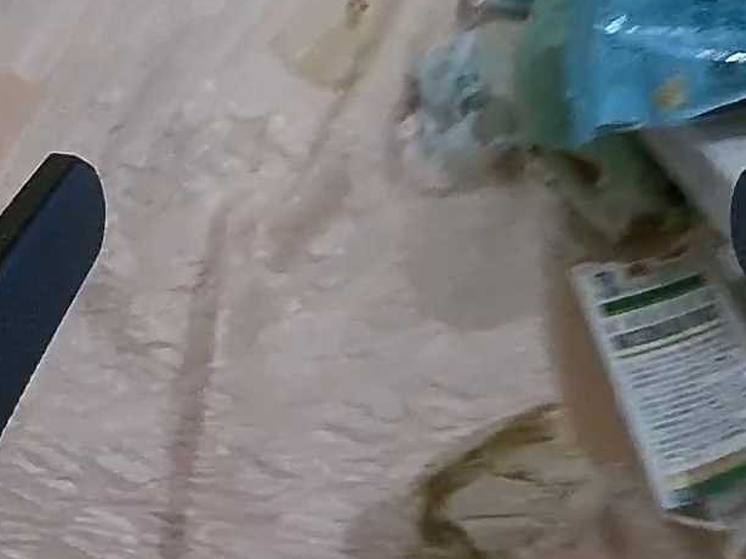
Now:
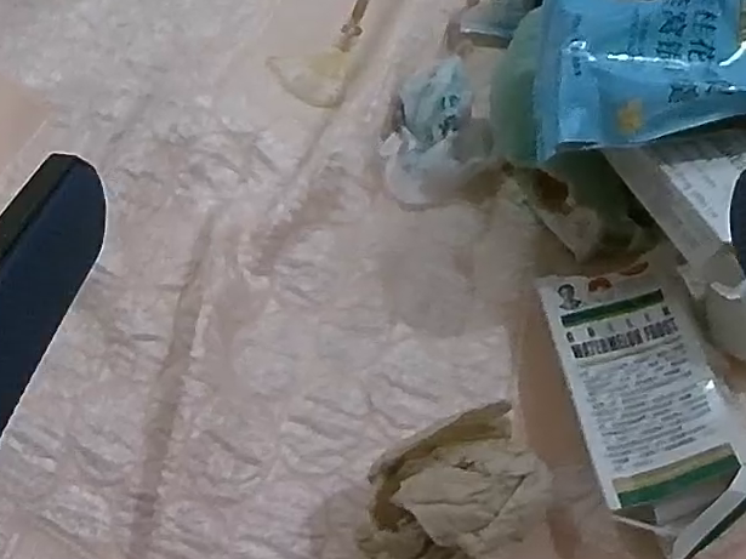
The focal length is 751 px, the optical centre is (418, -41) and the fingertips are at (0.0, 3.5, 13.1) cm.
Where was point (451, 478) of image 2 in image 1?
[501, 489]
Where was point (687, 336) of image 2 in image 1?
[732, 321]
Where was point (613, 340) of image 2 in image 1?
[655, 328]
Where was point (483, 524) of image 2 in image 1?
[536, 535]
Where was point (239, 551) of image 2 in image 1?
out of view
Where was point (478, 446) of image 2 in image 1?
[525, 452]
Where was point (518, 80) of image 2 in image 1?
[542, 56]
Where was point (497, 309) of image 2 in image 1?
[532, 299]
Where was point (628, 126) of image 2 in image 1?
[668, 104]
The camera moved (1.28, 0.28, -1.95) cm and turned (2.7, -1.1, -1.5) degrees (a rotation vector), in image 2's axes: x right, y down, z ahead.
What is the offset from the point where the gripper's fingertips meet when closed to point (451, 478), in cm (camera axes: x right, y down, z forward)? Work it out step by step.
Match in image 1: (501, 489)
Lens distortion: too large to triangulate
Estimated depth ≈ 17.9 cm
Right of the camera ≈ 1.0 cm
Down from the camera ≈ 15.1 cm
From the fingertips = (right, down, depth) - fingertips = (1.0, 15.1, 17.9) - (0.0, 3.5, 13.1) = (1.0, 11.6, 4.8) cm
Would the fingertips close on that exact spot? no
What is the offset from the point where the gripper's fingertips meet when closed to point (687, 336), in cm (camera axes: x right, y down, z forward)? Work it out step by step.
Match in image 1: (732, 321)
Lens distortion: too large to triangulate
Estimated depth ≈ 23.5 cm
Right of the camera ≈ 9.8 cm
Down from the camera ≈ 13.7 cm
From the fingertips = (right, down, depth) - fingertips = (9.8, 13.7, 23.5) - (0.0, 3.5, 13.1) = (9.8, 10.2, 10.4) cm
Would the fingertips close on that exact spot? no
